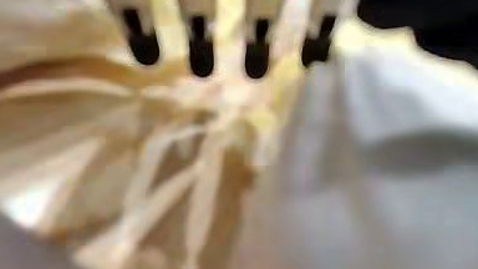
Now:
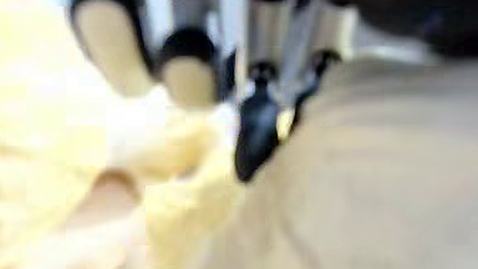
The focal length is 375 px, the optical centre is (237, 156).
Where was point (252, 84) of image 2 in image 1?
on the gripper
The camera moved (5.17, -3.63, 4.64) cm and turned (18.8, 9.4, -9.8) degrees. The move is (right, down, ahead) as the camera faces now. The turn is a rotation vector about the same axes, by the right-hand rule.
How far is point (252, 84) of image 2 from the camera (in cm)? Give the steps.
Same point in image 1: it moves with the camera, so can't triangulate
Depth by eye: about 10.7 cm
